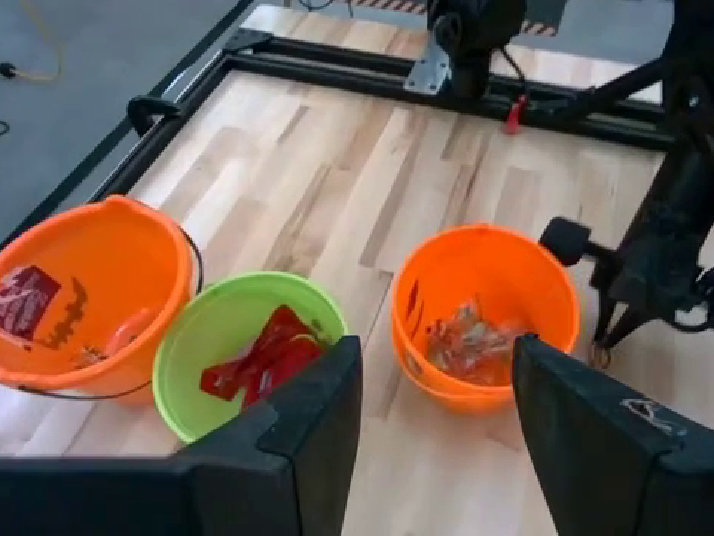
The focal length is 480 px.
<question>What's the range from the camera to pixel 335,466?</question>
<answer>The camera is 8.1 cm from pixel 335,466.</answer>
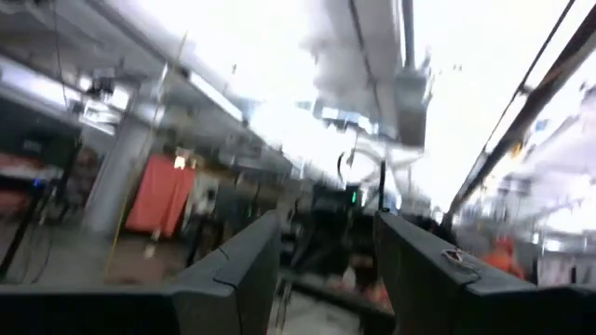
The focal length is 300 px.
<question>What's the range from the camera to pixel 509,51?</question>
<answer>The camera is 260.5 cm from pixel 509,51.</answer>
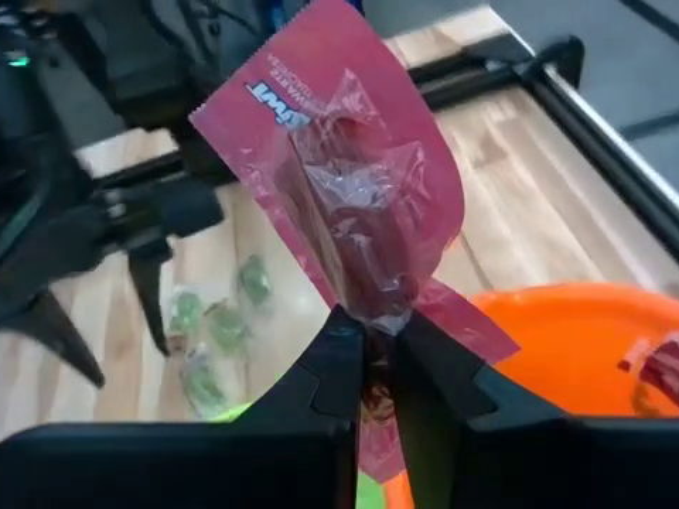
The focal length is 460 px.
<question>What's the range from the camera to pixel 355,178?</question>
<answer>The camera is 10.5 cm from pixel 355,178.</answer>
